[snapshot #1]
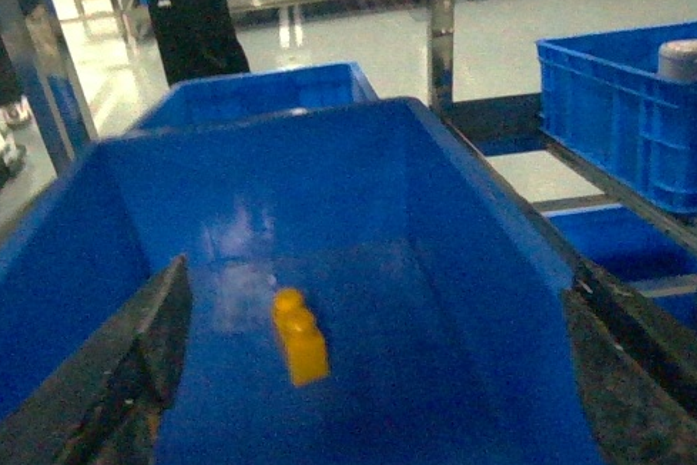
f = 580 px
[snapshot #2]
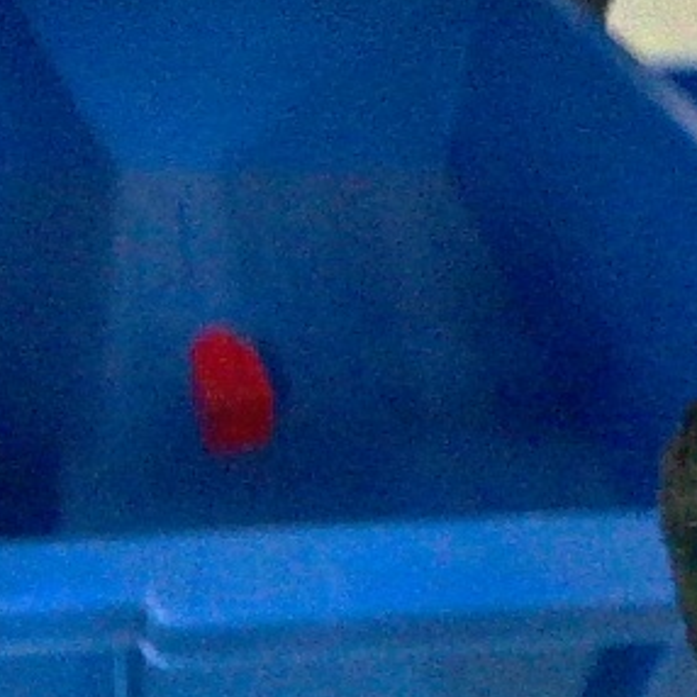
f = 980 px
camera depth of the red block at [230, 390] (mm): 450
